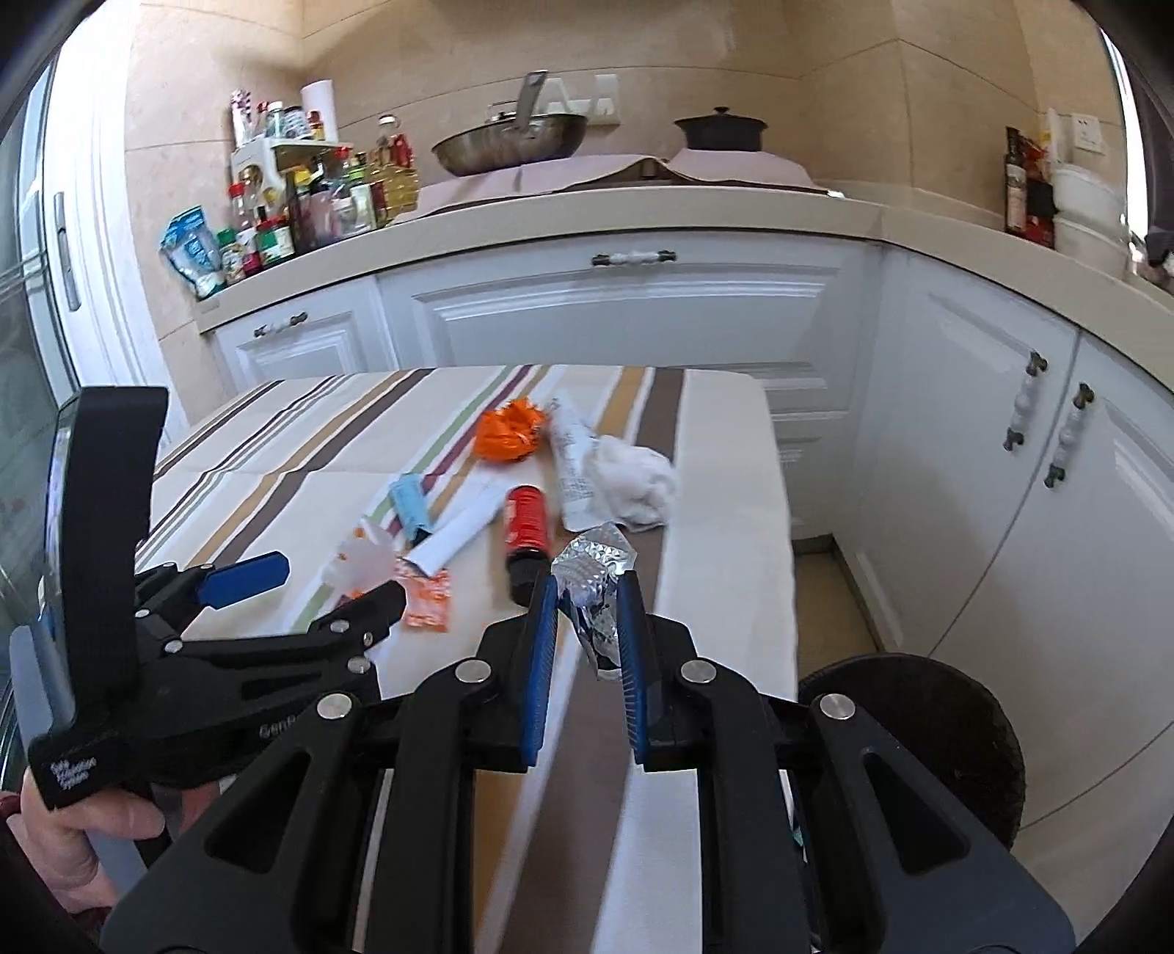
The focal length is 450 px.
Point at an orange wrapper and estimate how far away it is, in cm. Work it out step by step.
Pixel: (507, 435)
Endpoints: (500, 462), (517, 399)
Size in pixels = √((517 - 500)² + (462 - 399)²) = 65 px
True size ≈ 4.5 cm
Depth = focal length · true size / size in pixels = 450 · 4.5 / 65 = 31.2 cm
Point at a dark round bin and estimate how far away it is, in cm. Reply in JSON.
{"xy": [931, 707], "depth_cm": 28.8}
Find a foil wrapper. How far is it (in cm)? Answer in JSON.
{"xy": [588, 571], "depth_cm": 13.8}
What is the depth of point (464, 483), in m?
0.300
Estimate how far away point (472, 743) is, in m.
0.065
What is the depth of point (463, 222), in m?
0.541
